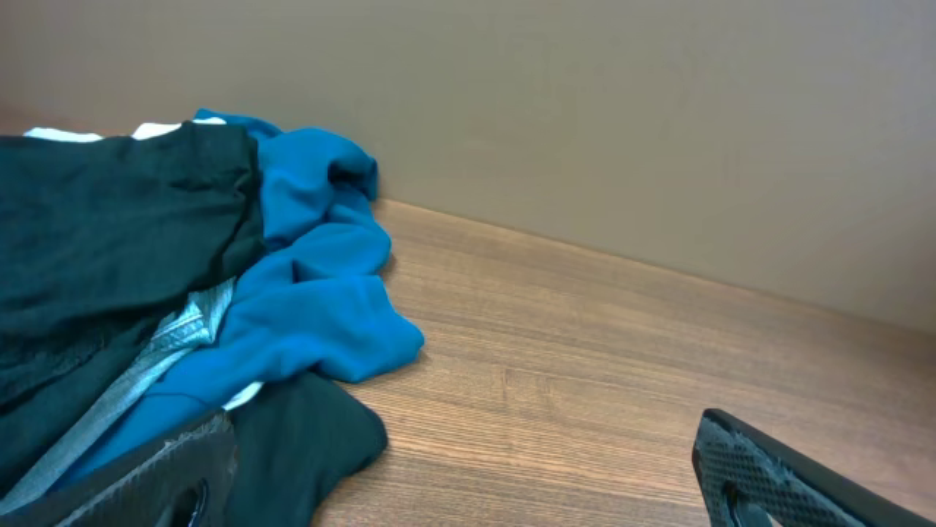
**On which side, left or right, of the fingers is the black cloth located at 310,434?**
Left

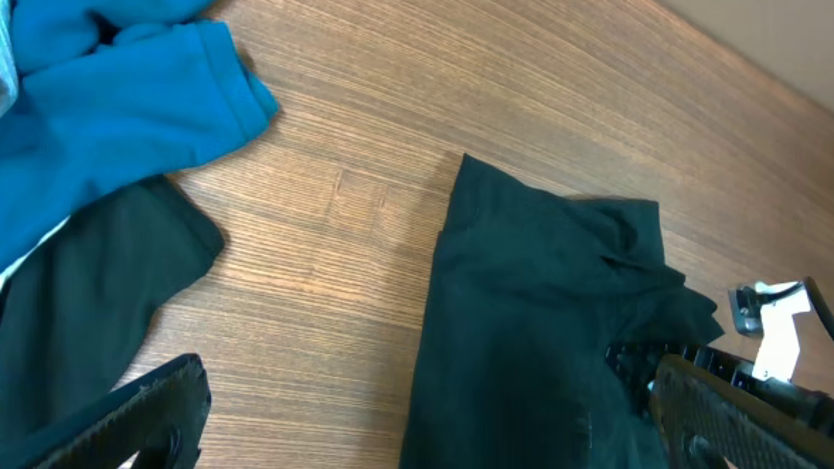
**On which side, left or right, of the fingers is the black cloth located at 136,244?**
Left

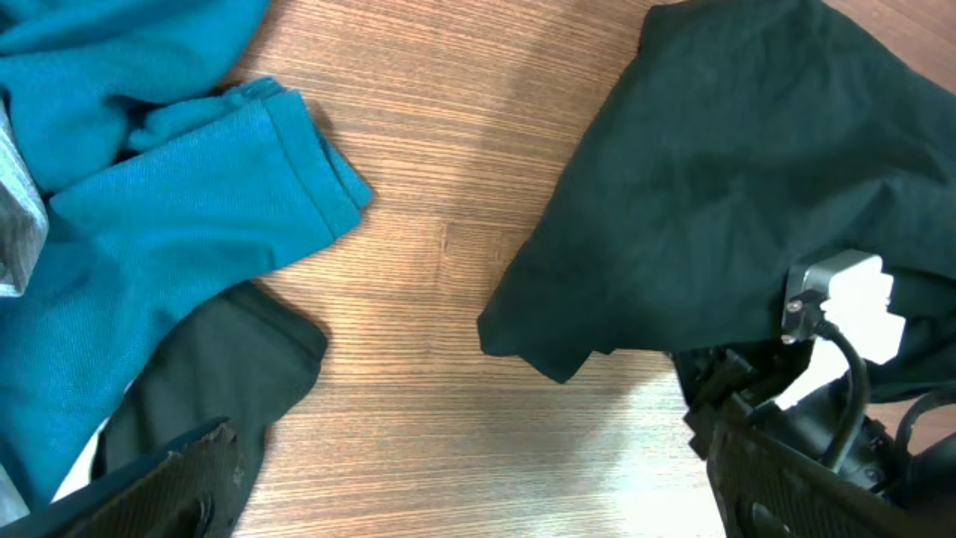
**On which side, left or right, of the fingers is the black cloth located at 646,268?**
Right

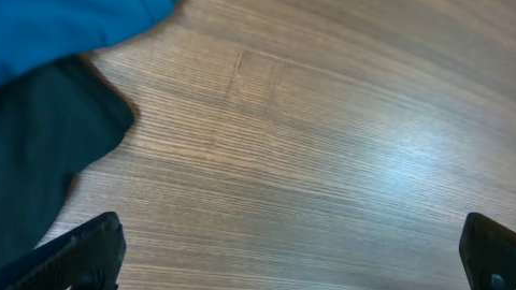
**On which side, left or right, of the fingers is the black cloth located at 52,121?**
Left

